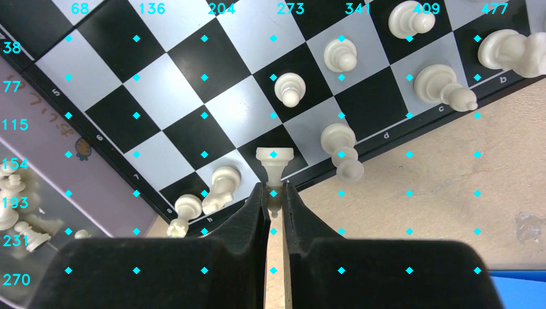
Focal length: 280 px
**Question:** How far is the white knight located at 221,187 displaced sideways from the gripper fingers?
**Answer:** Left 3.1 cm

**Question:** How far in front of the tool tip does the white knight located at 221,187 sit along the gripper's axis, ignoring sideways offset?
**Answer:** About 0.7 cm

